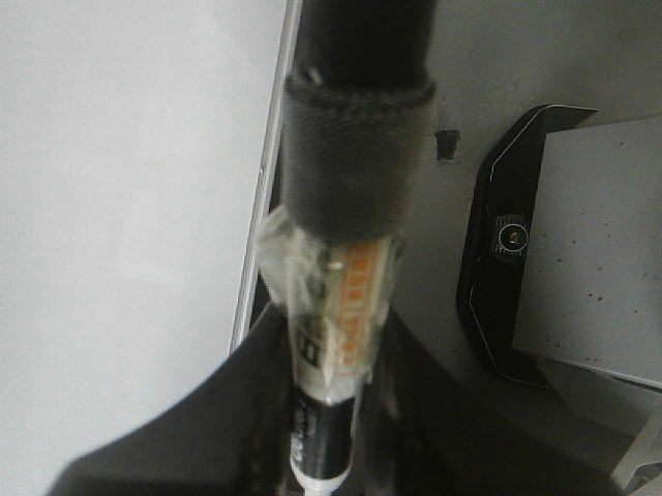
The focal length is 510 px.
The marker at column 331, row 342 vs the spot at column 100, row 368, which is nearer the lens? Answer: the marker at column 331, row 342
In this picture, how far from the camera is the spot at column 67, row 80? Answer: 32.2 cm
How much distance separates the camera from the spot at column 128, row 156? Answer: 35.8 cm
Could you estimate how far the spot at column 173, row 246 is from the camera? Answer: 39.5 cm
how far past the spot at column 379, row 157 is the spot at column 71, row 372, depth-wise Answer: 27.0 cm
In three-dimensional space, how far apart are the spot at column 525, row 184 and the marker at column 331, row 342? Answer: 88.4 cm
